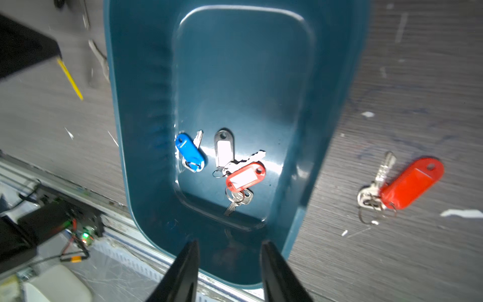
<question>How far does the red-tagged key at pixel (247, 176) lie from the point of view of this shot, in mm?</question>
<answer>189</answer>
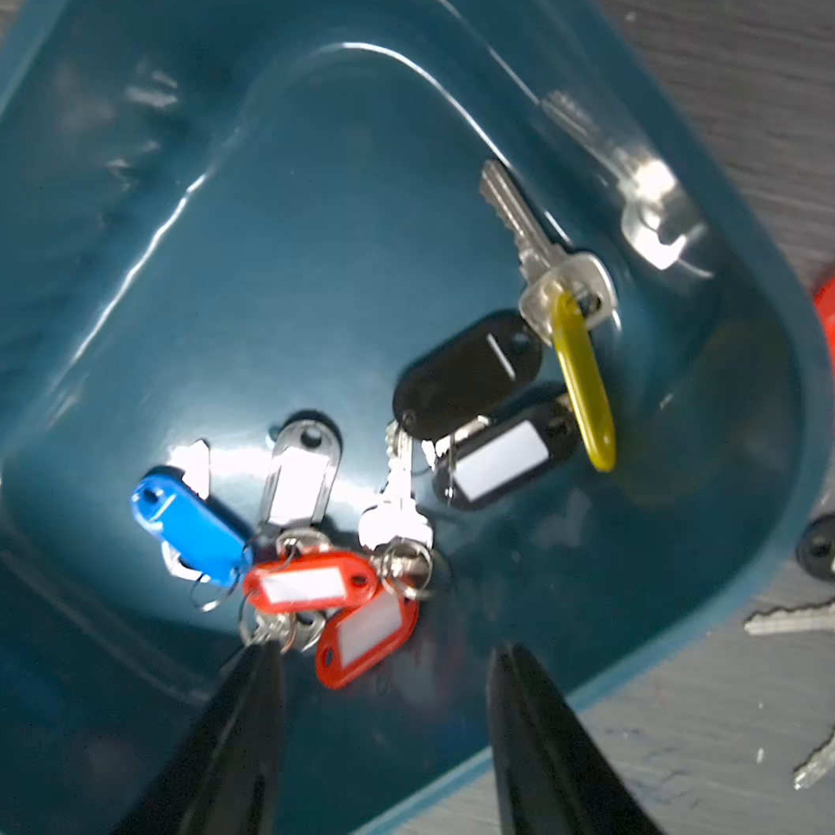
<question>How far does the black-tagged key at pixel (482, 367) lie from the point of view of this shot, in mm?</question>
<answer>161</answer>
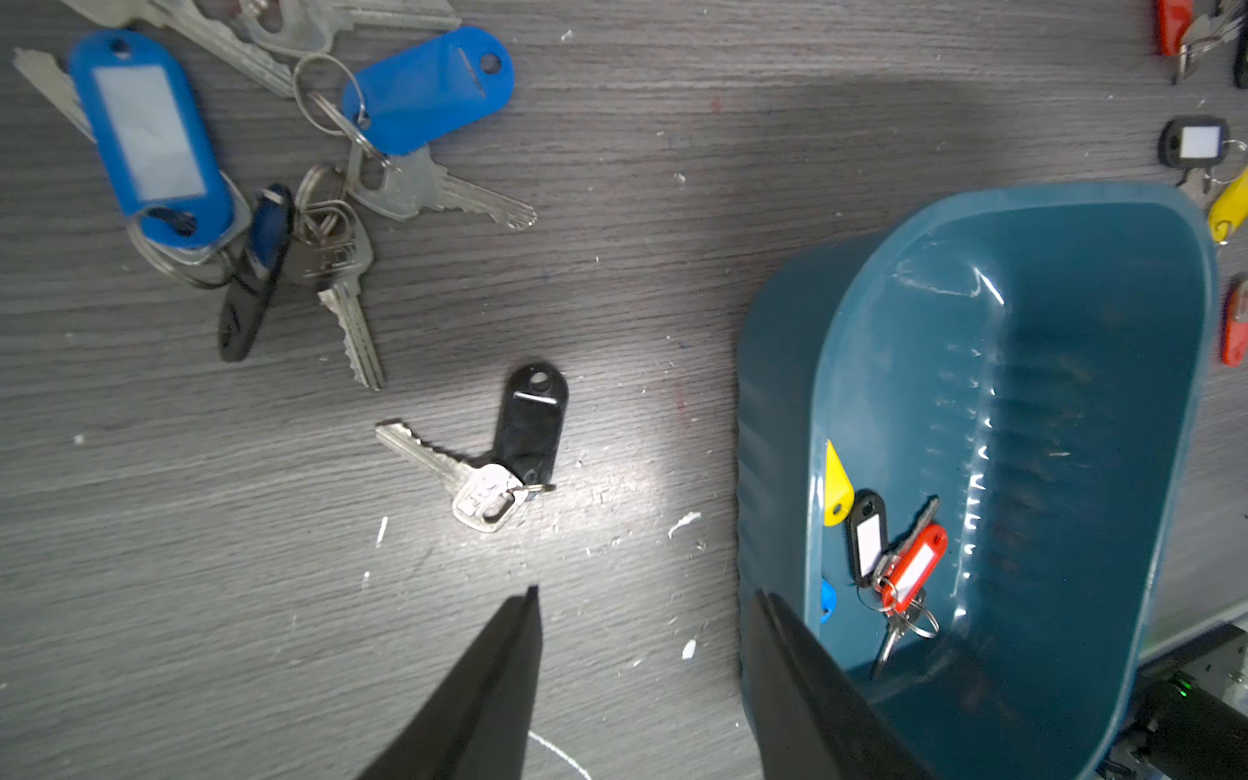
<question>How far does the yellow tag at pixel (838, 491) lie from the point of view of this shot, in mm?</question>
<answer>196</answer>
